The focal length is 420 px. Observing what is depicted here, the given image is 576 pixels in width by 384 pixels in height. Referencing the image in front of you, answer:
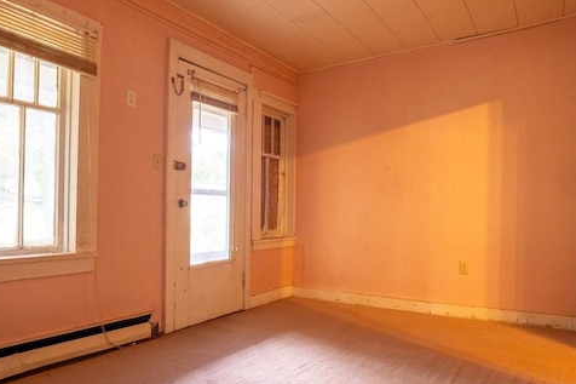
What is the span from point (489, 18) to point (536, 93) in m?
0.72

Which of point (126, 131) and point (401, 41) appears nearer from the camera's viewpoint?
point (126, 131)

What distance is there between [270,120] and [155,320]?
235cm

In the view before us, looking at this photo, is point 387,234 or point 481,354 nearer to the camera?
point 481,354

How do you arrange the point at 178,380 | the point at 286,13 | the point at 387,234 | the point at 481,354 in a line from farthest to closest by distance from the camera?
the point at 387,234
the point at 286,13
the point at 481,354
the point at 178,380

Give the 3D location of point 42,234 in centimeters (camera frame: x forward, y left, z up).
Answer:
(242, 145, -25)

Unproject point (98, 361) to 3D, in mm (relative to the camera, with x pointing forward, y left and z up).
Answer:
(2431, 1132, -1013)

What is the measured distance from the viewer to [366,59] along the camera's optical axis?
14.1ft

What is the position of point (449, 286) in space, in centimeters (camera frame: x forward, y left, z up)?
(377, -144, -85)

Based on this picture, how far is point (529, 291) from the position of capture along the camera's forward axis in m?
3.46

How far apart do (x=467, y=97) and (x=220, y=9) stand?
2240 mm

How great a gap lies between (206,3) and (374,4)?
4.08 feet

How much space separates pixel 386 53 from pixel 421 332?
2597 mm

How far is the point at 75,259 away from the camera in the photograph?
8.09 ft

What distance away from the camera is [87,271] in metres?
2.54

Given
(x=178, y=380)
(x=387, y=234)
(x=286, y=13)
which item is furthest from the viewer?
(x=387, y=234)

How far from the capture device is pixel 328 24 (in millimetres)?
3525

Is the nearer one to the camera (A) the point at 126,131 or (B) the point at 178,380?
(B) the point at 178,380

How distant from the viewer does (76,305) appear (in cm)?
248

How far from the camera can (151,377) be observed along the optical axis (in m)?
2.22

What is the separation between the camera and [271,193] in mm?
4422

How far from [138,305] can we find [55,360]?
2.08ft

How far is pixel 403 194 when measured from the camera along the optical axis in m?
4.04
